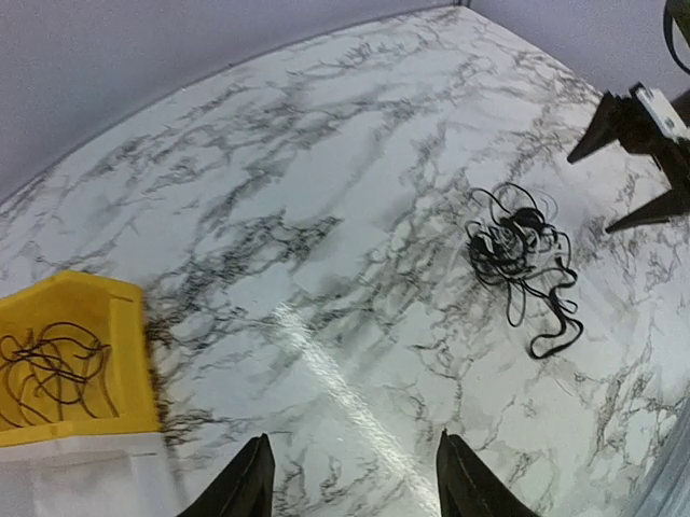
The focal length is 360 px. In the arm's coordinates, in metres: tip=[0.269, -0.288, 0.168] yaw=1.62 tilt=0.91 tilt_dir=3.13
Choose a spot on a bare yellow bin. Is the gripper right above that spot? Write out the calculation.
Bare yellow bin: pixel (70, 302)
Where the gripper would land: (341, 446)
Offset right in the picture ~ -0.216 m
Offset up in the picture ~ 0.087 m
Picture right, in the arm's axes = (cos(yaw), sin(yaw)) = (cos(1.62), sin(1.62)) = (-0.049, 0.999)
Picture up, in the arm's axes = (-sin(yaw), cos(yaw)) = (-0.999, -0.049)
Move = offset right * picture right + offset up * picture up = -0.216 * (-0.049, 0.999) + 0.087 * (-0.999, -0.049) = (-0.076, -0.220) m
Goal = tip + move = (0.269, -0.288) + (-0.076, -0.220) = (0.193, -0.508) m
Length of the move = sqrt((-0.076)**2 + (-0.220)**2) = 0.233 m
Lined up (within 0.02 m)? 0.233 >= 0.02, so no
